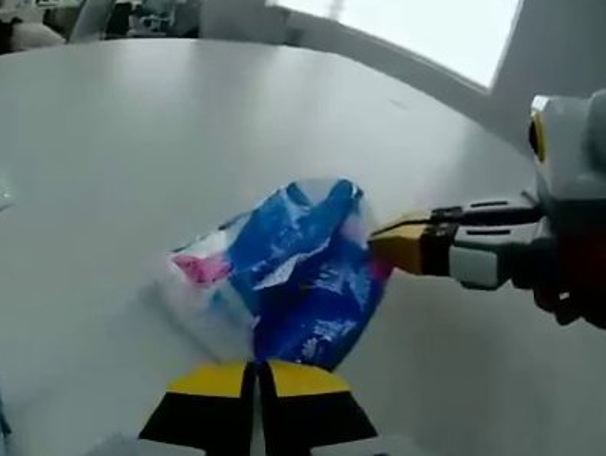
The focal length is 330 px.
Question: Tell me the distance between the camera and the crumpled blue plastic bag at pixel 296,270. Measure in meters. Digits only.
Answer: 0.147

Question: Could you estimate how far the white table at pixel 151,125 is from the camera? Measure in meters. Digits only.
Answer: 0.289

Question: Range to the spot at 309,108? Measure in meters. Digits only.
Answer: 0.424

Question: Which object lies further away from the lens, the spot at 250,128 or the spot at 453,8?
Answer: spot at 453,8

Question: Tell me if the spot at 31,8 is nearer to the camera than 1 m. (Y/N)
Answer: N

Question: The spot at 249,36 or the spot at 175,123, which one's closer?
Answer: spot at 175,123

